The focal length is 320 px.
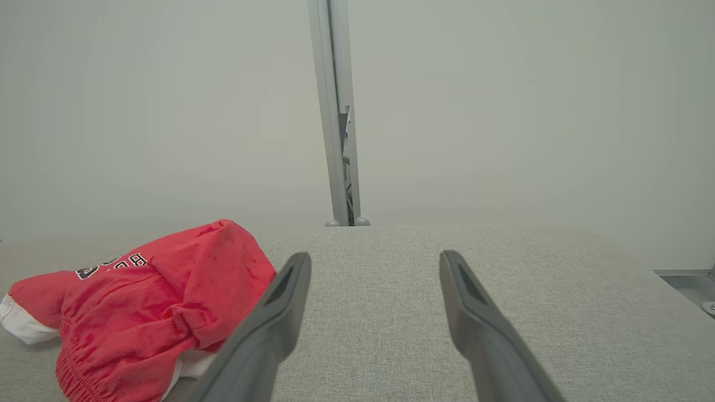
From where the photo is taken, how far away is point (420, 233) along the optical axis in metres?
0.442

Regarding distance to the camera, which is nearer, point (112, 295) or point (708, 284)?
point (112, 295)

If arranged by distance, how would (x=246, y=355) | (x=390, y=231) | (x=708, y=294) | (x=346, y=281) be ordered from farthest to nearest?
(x=708, y=294) > (x=390, y=231) > (x=346, y=281) > (x=246, y=355)

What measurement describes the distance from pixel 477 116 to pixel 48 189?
104.0 centimetres

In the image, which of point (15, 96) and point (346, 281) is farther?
point (15, 96)

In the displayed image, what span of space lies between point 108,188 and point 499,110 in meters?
0.927

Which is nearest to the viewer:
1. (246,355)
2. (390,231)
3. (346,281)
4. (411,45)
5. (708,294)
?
(246,355)

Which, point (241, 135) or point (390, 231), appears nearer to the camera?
point (390, 231)

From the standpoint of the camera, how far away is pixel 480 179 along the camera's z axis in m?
0.732

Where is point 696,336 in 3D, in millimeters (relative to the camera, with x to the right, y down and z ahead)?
(291, 114, 241)

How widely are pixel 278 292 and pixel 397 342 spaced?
192mm

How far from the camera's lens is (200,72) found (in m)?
0.691

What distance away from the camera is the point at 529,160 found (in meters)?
0.706

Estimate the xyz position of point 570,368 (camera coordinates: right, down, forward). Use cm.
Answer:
(15.9, 12.4, 21.7)

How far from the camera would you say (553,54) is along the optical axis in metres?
0.630

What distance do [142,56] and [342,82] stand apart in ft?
1.342

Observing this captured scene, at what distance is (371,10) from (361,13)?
0.062ft

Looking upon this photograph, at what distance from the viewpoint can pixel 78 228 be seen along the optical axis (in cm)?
83.9

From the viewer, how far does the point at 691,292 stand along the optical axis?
2.445 ft

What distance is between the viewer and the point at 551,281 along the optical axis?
31.7 cm

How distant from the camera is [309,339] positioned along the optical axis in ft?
0.844

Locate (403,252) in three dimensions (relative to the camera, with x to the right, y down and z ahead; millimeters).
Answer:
(56, 64, 388)

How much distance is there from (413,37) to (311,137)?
11.27 inches
